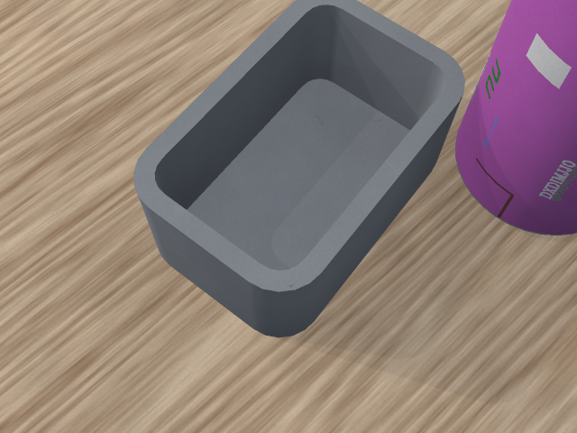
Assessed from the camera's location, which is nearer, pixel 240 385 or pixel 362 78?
pixel 240 385

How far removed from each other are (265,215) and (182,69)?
3.02 inches

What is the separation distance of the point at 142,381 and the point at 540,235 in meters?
0.152

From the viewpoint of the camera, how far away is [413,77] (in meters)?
0.255

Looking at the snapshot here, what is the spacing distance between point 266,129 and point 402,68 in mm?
58

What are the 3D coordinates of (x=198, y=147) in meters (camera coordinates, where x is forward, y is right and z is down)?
(0.242, -0.030, -0.023)

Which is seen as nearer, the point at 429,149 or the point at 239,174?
the point at 429,149

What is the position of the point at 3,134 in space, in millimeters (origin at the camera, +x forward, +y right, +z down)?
(281, -112, -32)

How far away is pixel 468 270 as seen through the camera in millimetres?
258

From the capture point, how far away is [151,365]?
24.2 cm

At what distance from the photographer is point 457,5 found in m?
0.313

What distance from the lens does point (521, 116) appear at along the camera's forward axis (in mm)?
217

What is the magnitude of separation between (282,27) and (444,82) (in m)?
0.058

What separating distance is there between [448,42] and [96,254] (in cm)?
16.9

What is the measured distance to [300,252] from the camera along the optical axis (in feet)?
0.844

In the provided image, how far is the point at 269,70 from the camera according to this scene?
0.253 m

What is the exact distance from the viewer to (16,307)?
0.820 ft

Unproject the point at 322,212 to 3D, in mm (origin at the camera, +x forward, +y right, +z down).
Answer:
(264, 12, -2)

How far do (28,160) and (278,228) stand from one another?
101 millimetres

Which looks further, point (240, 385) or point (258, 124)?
point (258, 124)

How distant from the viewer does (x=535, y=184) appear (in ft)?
0.770
